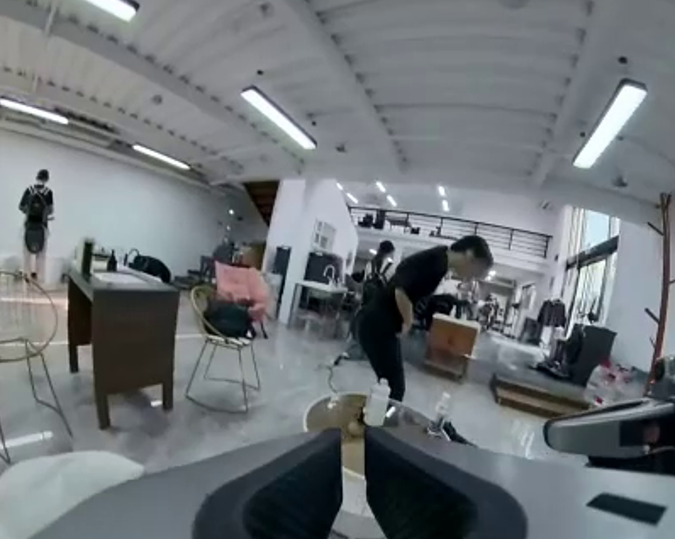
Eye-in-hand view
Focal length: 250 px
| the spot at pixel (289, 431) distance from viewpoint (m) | 1.4 |
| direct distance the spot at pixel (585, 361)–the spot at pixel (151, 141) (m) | 7.5 |
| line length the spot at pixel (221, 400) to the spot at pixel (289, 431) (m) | 0.5 |
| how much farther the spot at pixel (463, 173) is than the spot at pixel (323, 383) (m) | 1.2 |
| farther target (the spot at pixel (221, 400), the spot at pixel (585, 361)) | spot at pixel (585, 361) |
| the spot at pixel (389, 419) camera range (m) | 0.9 |
